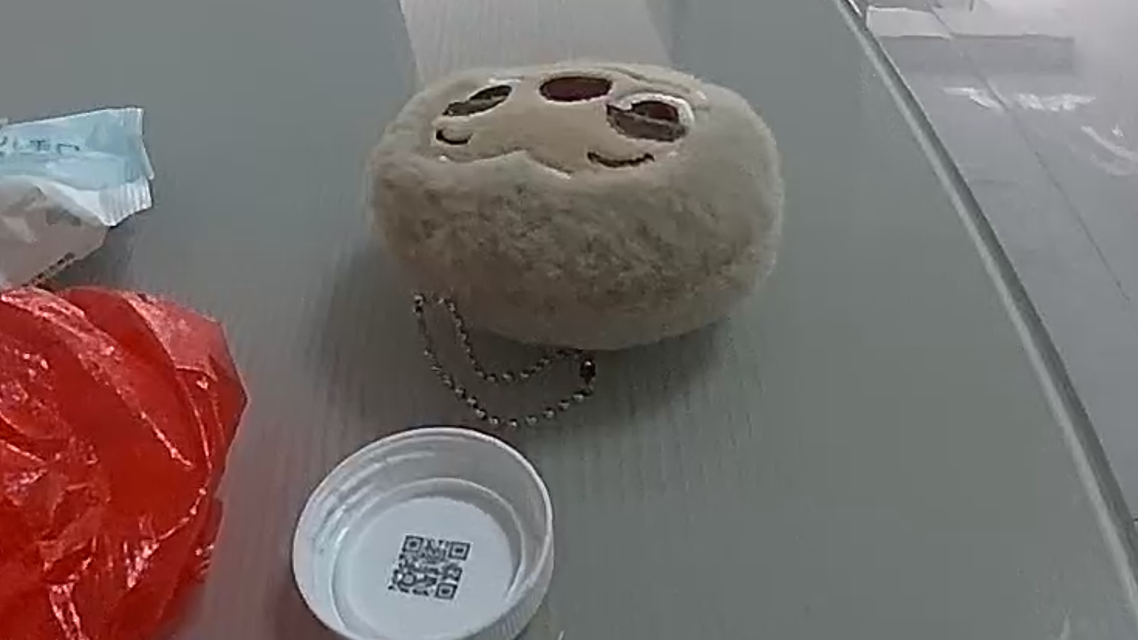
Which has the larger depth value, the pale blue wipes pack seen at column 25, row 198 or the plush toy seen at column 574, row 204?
The pale blue wipes pack

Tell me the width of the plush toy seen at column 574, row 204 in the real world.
7.0 centimetres

